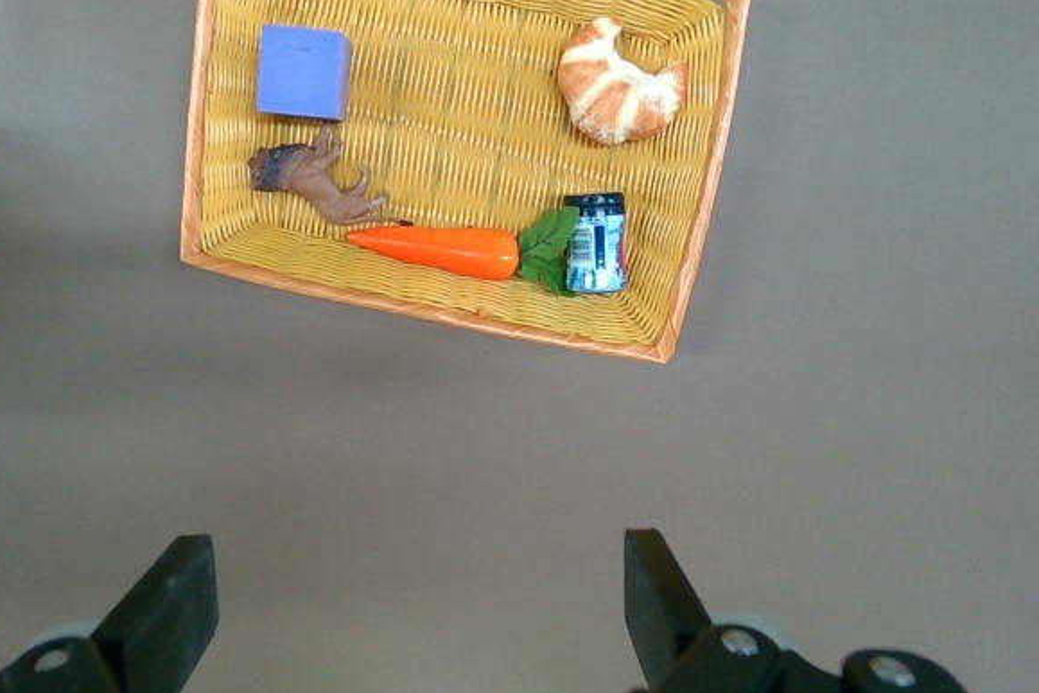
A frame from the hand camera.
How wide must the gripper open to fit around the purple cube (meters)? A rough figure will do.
about 0.07 m
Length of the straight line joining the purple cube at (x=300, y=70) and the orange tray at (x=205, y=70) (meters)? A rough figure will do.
about 0.07 m
